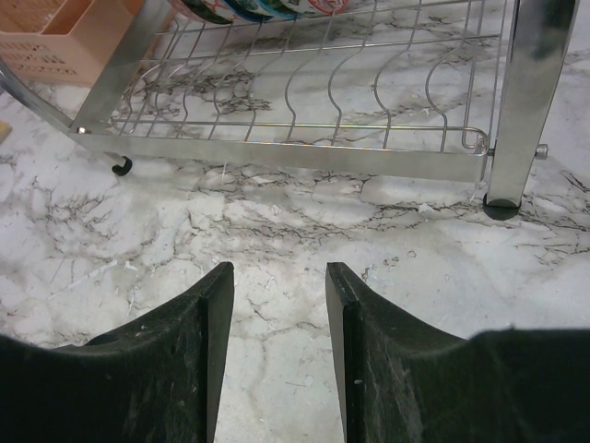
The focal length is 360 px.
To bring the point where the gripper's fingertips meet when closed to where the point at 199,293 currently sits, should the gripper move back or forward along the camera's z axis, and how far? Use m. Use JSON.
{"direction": "back", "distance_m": 0.044}

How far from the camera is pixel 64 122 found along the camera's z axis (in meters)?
0.341

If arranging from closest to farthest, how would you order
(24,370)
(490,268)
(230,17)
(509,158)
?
1. (24,370)
2. (509,158)
3. (490,268)
4. (230,17)

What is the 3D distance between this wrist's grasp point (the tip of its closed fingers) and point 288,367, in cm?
13.7

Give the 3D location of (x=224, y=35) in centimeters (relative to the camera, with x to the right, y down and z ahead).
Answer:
(-9.1, -23.5, 45.3)

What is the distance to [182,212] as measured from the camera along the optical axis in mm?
355

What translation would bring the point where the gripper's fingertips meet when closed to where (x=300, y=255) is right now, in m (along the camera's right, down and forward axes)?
(0.010, 0.007, 0.142)

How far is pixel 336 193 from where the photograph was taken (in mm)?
302

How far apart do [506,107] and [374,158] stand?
0.076 metres

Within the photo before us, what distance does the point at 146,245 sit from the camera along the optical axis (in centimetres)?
35.4

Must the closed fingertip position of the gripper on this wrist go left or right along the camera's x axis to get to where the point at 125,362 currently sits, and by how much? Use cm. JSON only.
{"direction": "left", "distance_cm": 1.8}

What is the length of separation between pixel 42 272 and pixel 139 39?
279 millimetres

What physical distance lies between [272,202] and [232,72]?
190 mm

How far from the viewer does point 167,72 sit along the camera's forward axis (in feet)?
1.524

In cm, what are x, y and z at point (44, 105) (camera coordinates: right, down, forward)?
(-22.8, -10.6, 32.5)

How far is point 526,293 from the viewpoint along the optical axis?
0.736ft

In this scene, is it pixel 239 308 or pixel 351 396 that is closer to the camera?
pixel 351 396

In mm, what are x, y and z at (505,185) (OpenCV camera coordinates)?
(129, -23, 222)

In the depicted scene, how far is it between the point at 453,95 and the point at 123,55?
1.112ft

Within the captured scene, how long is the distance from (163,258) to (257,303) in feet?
0.366

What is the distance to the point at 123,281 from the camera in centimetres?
34.5

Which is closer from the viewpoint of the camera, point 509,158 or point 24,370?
point 24,370

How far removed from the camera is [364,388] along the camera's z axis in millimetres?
76

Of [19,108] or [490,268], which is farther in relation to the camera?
[19,108]

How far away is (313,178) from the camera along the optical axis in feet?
1.038

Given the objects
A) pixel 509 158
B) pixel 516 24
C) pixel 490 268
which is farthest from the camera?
pixel 490 268

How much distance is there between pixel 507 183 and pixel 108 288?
1.141ft
